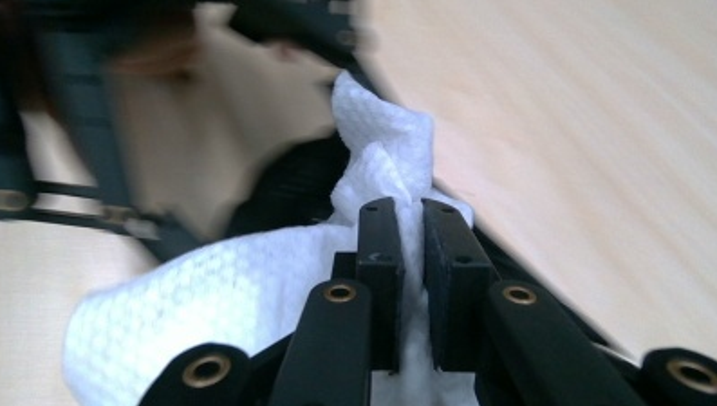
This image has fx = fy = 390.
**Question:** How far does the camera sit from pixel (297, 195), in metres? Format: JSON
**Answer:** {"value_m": 0.117}

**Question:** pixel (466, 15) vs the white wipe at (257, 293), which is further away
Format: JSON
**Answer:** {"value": "pixel (466, 15)"}

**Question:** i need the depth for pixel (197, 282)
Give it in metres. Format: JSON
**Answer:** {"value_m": 0.088}

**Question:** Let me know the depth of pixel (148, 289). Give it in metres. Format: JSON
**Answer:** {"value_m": 0.084}

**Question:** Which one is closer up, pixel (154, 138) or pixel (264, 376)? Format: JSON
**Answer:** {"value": "pixel (264, 376)"}

